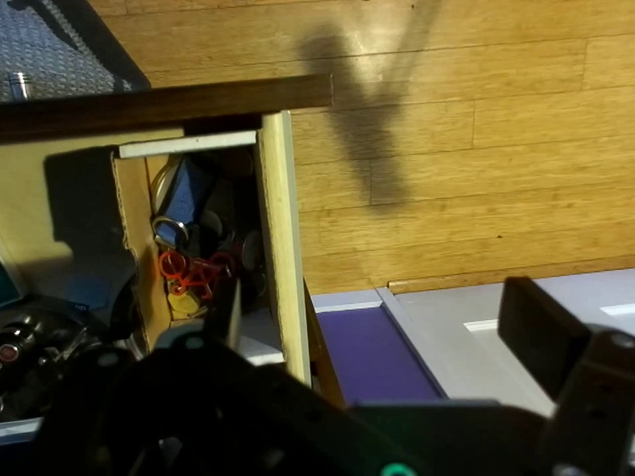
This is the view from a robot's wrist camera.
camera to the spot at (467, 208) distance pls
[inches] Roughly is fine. That's 59 in.
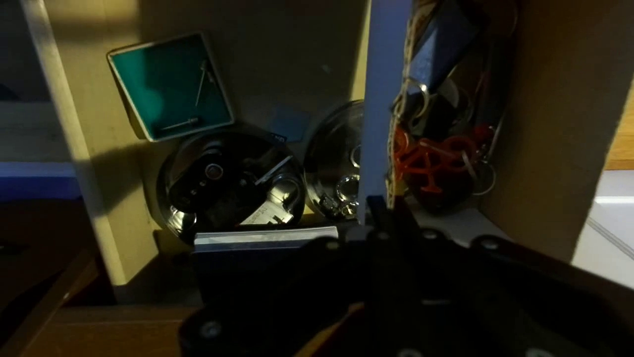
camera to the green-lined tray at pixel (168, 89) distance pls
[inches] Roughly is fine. That's 11 in.
